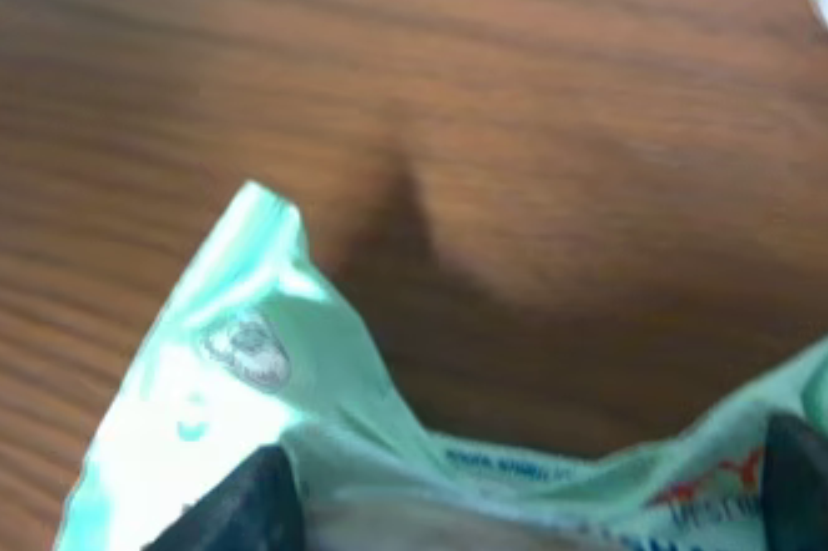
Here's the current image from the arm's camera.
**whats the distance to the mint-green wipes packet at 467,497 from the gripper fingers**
0.006 m

